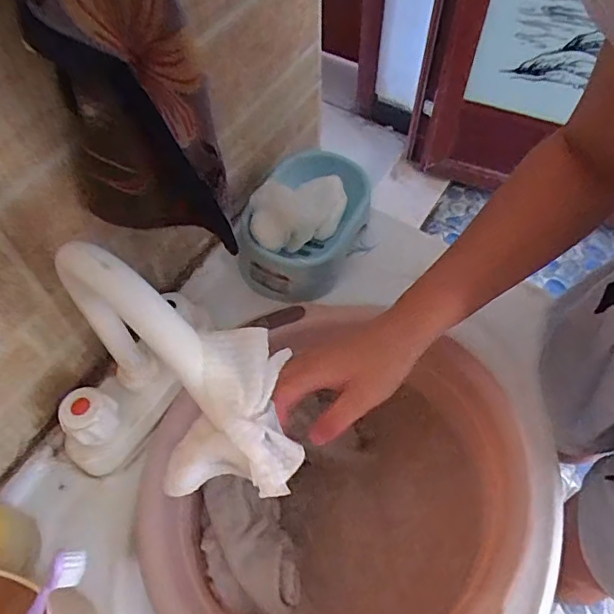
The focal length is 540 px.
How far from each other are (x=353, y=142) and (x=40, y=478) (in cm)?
153.3

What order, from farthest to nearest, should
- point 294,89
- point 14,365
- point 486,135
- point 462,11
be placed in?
point 486,135 → point 462,11 → point 294,89 → point 14,365

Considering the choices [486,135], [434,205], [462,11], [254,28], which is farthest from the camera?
[434,205]

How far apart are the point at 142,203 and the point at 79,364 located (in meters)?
0.177

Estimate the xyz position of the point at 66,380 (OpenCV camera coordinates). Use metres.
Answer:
(-0.208, 0.063, 0.478)

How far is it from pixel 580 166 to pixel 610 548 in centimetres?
38.4

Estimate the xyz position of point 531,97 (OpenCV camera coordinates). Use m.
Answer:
(0.549, -0.512, 1.287)

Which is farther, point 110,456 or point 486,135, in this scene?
point 486,135

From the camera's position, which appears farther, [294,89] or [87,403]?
[294,89]

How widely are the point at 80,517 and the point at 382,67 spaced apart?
1607 millimetres

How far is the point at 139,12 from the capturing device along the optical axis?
283 mm

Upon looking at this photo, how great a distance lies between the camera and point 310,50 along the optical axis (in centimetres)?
56.8

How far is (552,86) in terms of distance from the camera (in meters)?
1.232

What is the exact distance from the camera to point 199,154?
37.3cm

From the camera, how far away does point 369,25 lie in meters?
1.585

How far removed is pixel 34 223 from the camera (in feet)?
1.203

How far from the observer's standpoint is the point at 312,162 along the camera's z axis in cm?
58.1

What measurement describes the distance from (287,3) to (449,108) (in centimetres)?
103.1

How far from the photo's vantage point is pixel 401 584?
1.474ft

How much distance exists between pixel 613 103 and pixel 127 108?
315 millimetres

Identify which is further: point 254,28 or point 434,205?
point 434,205

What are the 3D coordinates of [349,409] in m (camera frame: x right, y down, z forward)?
(0.032, 0.075, 0.400)

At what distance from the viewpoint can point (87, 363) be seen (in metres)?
0.487
